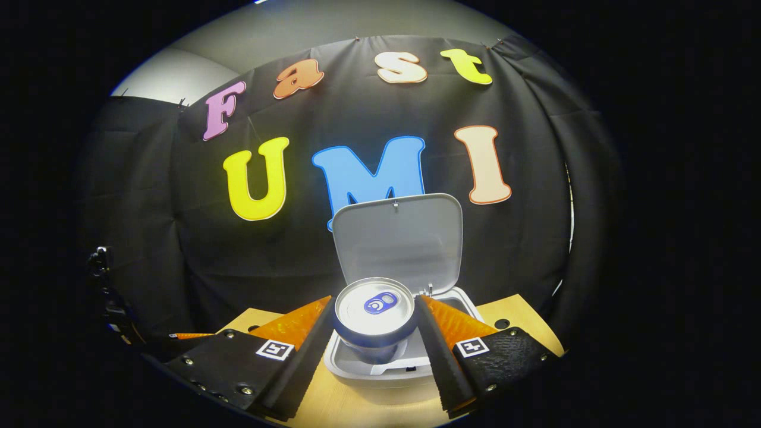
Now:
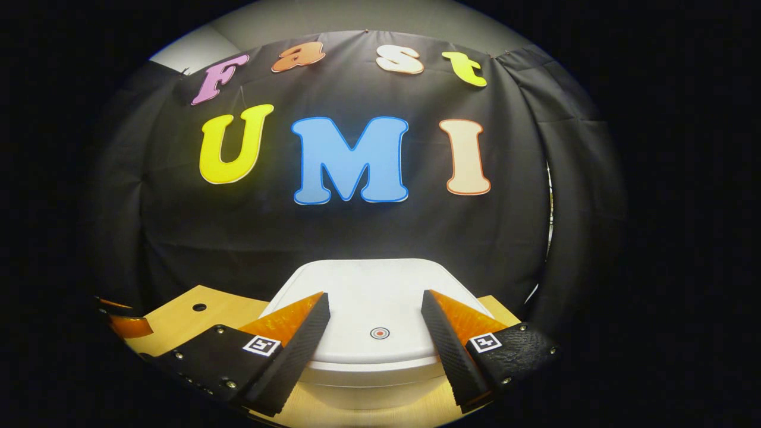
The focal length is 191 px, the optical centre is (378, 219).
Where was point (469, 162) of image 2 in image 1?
[488, 170]
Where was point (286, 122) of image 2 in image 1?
[305, 155]
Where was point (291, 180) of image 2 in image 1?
[322, 211]
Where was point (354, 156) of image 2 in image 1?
[377, 181]
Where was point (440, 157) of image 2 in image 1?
[460, 169]
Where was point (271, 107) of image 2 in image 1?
[286, 140]
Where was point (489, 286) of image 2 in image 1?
[514, 285]
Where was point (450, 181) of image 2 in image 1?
[472, 192]
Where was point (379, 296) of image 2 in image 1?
hidden
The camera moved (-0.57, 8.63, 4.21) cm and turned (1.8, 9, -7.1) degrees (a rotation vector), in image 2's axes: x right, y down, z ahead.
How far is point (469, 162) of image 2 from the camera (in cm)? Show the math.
In image 1: (488, 170)
Lens distortion: too large to triangulate
Estimated depth: about 53.8 cm
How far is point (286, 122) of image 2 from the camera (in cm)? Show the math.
In image 1: (305, 155)
Lens distortion: too large to triangulate
Estimated depth: about 46.0 cm
